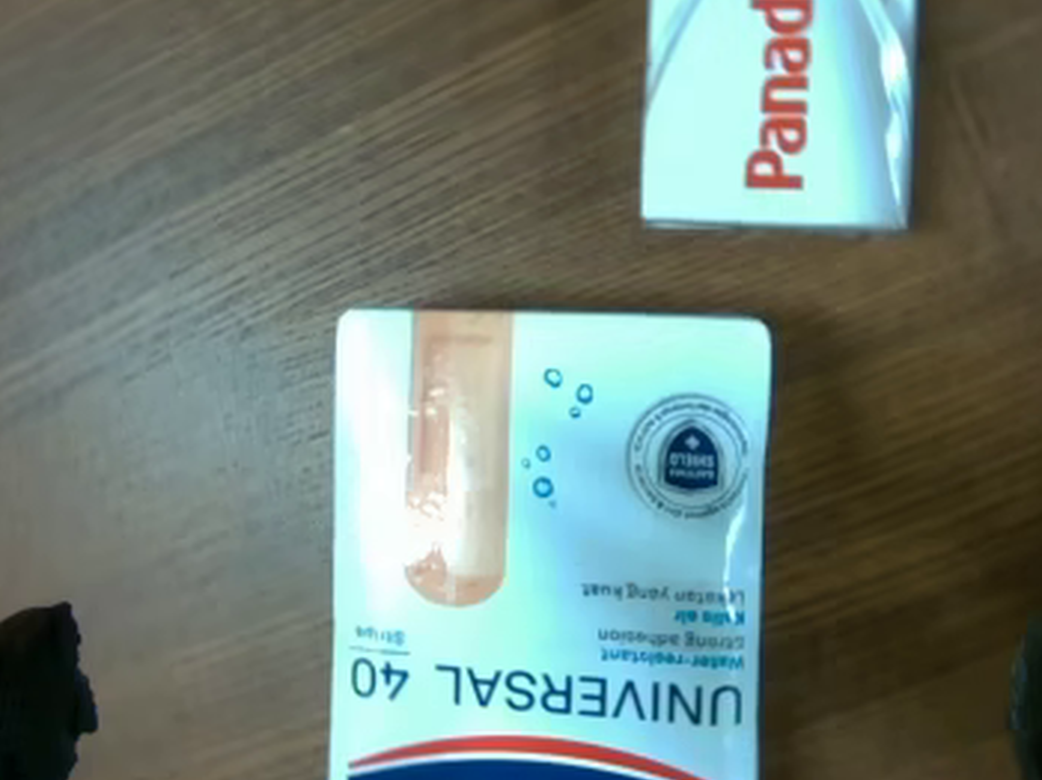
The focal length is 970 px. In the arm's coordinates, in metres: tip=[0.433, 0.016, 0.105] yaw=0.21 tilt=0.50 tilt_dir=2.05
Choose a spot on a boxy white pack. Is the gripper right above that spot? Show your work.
Boxy white pack: pixel (546, 433)
Going straight down, the gripper lands at: (611, 512)
Offset right in the image ≈ -0.012 m
Offset up in the image ≈ 0.014 m
Image right, in the arm's axes = (cos(yaw), sin(yaw)) = (cos(0.21), sin(0.21)) = (0.978, 0.208)
Image up, in the arm's axes = (-sin(yaw), cos(yaw)) = (-0.208, 0.978)
Move = offset right · image right + offset up · image up = -0.012 · (0.978, 0.208) + 0.014 · (-0.208, 0.978) = (-0.015, 0.011) m
Target = tip + move = (0.433, 0.016) + (-0.015, 0.011) = (0.418, 0.027) m
Length of the move = √((-0.015)² + 0.011²) = 0.019 m
Lined up (within 0.02 m)? 0.019 < 0.02, so yes
